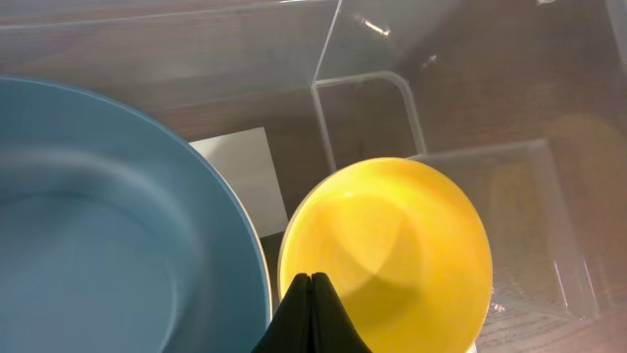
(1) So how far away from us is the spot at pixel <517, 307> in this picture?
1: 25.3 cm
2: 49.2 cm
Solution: 1
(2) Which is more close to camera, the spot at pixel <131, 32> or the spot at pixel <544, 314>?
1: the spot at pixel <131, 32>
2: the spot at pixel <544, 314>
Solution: 1
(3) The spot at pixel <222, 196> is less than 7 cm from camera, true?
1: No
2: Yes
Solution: 1
